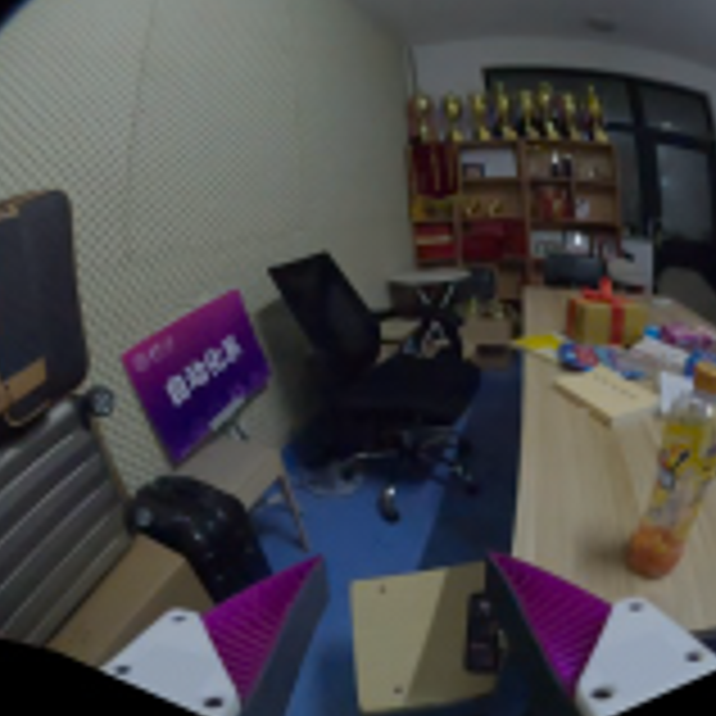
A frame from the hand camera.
### Depth of the long wooden table near (x=582, y=482) from the viewer, in feet?
1.5

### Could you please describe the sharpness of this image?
Rather blurry and low-resolution

### Tell me the distance from the viewpoint to the spot at (x=165, y=382). In feet, please.
3.9

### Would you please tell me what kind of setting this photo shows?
An indoor office or meeting room

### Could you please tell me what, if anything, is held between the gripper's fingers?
Nothing appears to be held

### Check the photo: how much farther is the spot near (x=355, y=355) than the spot at (x=469, y=391), in feet?
0.8

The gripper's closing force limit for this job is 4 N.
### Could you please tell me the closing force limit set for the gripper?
The gripper's closing force limit is 4 N.

